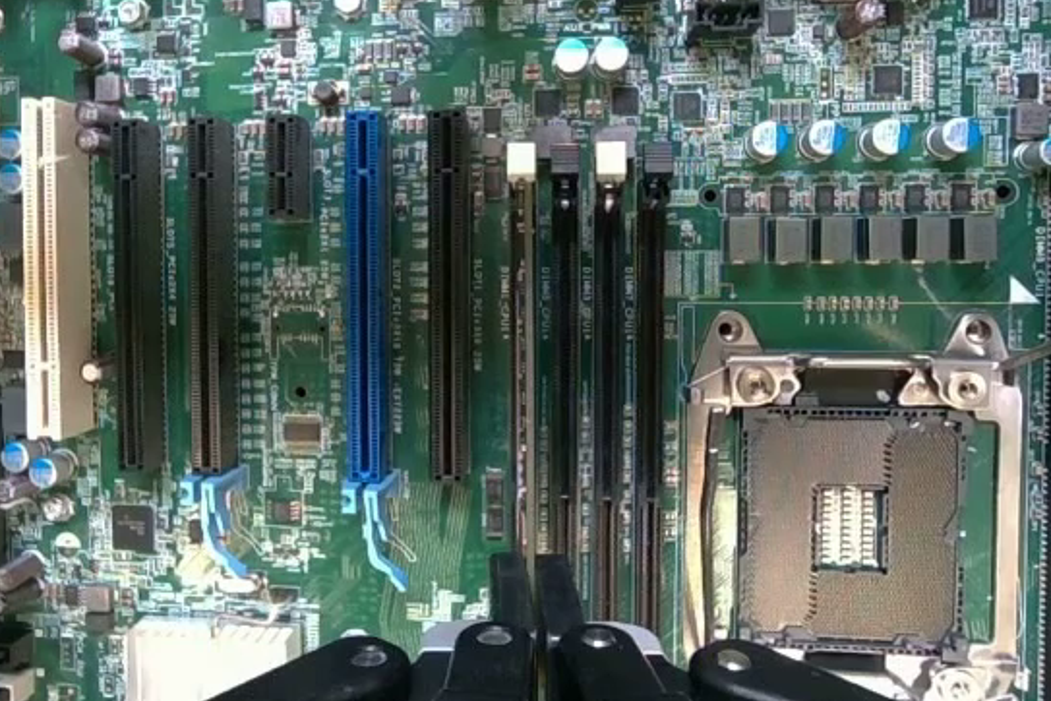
Would you mind estimating how wide the bare CPU socket is?
=> roughly 5.0 cm
Tell me the distance between the camera and the bare CPU socket.
=> That's 18.1 cm.
